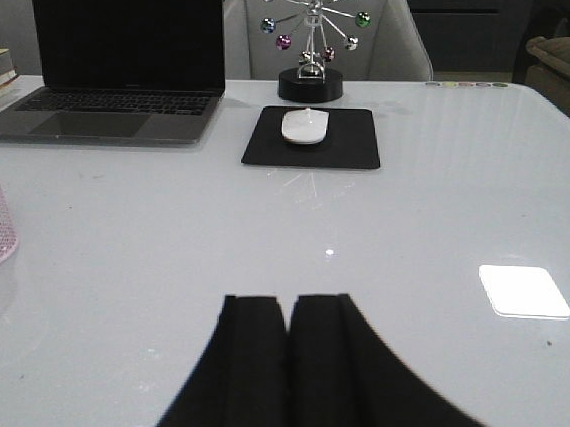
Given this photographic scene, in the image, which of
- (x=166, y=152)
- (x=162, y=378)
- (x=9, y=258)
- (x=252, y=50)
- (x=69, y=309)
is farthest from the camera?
(x=252, y=50)

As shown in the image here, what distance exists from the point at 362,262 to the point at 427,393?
345 millimetres

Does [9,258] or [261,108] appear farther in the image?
[261,108]

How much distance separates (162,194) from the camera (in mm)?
520

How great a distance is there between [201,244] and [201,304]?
0.079m

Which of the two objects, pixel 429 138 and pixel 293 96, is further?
pixel 293 96

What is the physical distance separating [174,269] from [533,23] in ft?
6.851

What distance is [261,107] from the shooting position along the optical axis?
0.761m

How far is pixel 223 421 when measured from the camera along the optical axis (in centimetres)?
7.3

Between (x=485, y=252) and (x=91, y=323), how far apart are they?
1.057 ft

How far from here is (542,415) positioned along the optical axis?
295 mm

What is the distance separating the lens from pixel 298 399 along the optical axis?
83 millimetres

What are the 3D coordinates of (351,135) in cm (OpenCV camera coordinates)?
(8.9, -10.5, 65.9)

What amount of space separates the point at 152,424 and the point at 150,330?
76 millimetres

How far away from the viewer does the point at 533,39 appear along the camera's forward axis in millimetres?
1585

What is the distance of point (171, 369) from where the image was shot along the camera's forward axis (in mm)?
322

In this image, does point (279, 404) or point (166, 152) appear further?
point (166, 152)

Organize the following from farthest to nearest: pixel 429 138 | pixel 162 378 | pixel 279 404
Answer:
pixel 429 138
pixel 162 378
pixel 279 404

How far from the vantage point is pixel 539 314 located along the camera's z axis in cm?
36.7

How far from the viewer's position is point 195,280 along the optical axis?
39.8 cm

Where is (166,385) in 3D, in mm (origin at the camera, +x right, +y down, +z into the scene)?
(-74, 107, 312)

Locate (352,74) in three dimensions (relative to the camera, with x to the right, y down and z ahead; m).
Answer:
(0.139, -0.286, 1.018)

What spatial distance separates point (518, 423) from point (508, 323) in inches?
3.35
